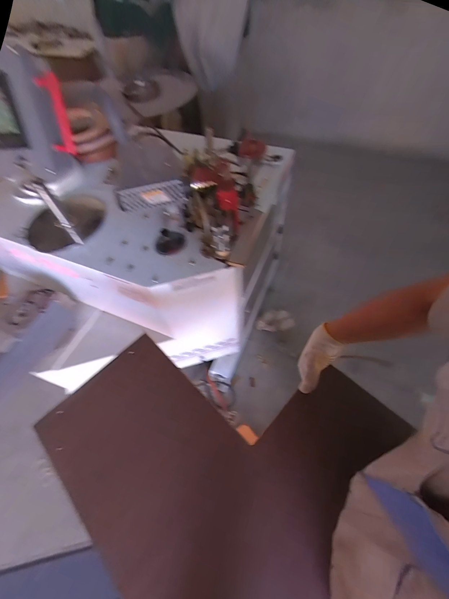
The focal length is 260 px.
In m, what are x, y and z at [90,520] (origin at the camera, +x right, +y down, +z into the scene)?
(-0.248, 0.411, 0.476)

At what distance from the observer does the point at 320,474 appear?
571 mm

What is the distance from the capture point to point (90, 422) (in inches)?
22.71

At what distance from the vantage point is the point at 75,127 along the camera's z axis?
142.5 centimetres

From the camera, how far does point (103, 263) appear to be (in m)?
0.872

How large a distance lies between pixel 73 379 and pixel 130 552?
87.0cm

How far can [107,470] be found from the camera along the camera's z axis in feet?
1.758

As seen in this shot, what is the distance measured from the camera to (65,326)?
1.184 meters

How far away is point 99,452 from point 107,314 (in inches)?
32.22

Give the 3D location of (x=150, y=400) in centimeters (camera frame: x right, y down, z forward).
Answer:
(-18.0, 24.8, 62.9)

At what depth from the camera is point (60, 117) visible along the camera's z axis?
2.087 feet

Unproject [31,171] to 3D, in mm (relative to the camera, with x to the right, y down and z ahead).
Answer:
(-520, -346, 691)

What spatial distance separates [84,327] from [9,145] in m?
0.787

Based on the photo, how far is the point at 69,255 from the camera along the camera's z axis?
35.45 inches

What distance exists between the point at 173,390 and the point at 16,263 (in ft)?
3.737

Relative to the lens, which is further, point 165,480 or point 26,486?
point 26,486

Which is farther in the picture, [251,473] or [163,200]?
[163,200]

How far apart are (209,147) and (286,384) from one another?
46.61 inches

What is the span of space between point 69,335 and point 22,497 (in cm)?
99.7

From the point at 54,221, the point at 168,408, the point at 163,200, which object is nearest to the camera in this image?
the point at 168,408

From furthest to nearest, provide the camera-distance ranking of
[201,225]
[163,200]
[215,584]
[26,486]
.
[26,486] → [201,225] → [163,200] → [215,584]

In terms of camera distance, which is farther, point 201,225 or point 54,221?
point 54,221

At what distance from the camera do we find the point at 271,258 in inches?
68.43
